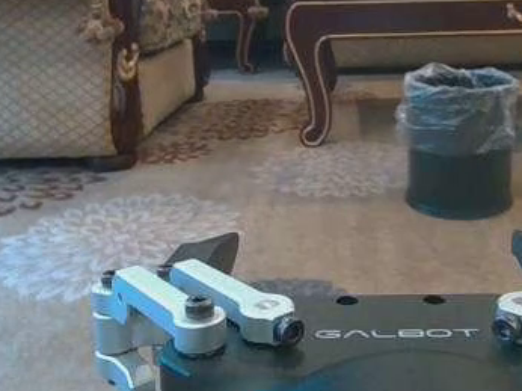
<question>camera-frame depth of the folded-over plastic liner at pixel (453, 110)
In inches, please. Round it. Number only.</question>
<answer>45</answer>
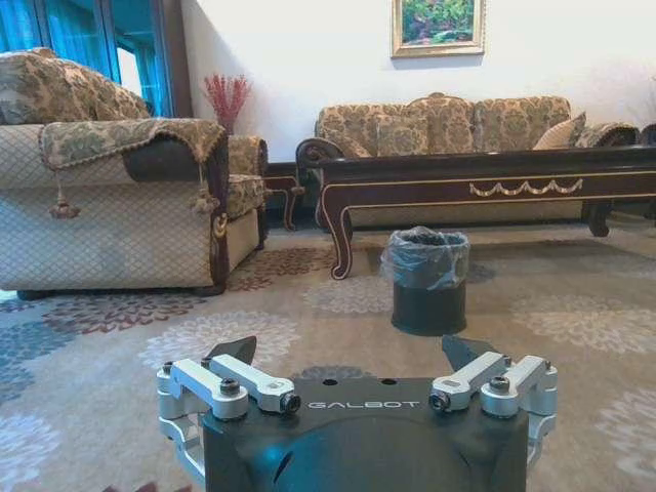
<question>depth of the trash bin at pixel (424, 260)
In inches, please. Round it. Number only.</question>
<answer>44</answer>
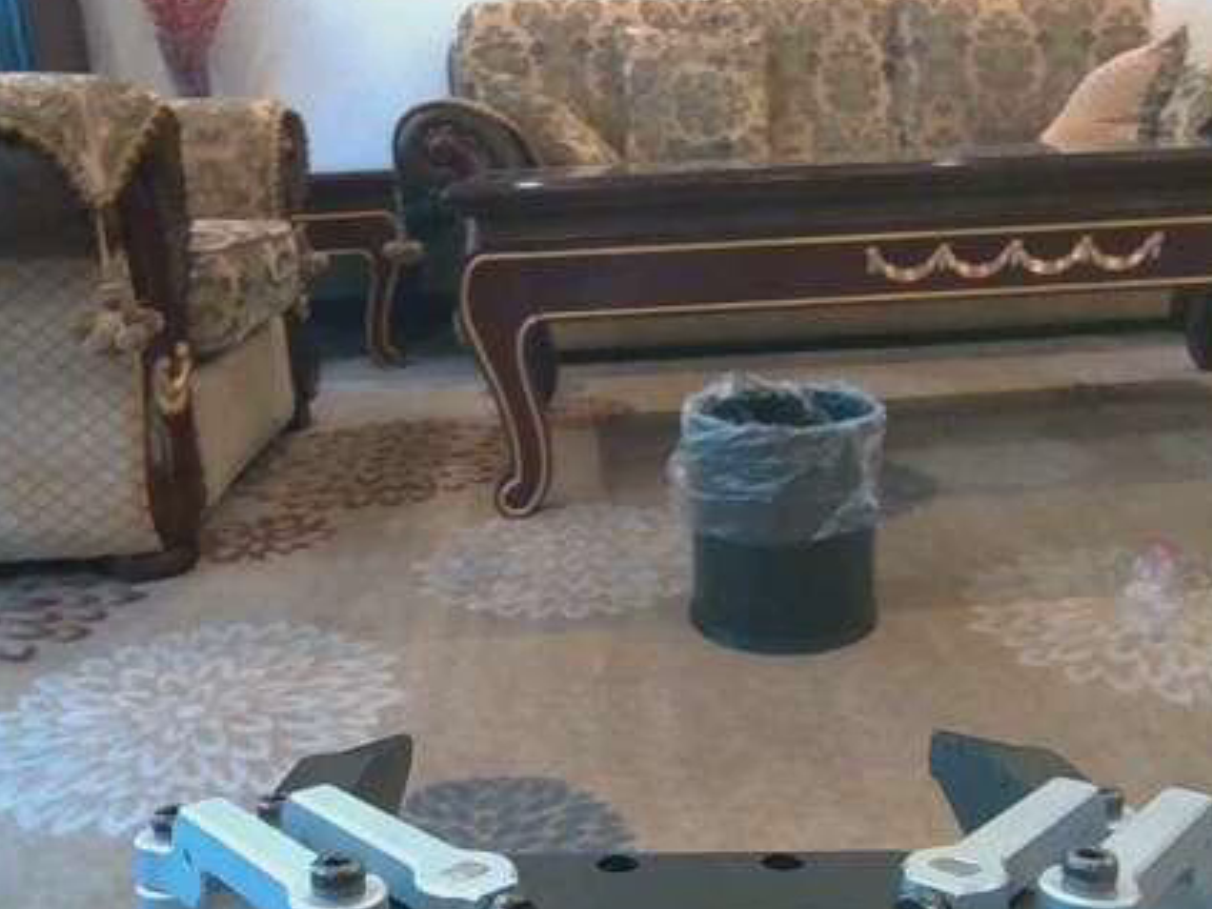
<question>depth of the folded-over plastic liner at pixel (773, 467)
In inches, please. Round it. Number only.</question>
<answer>48</answer>
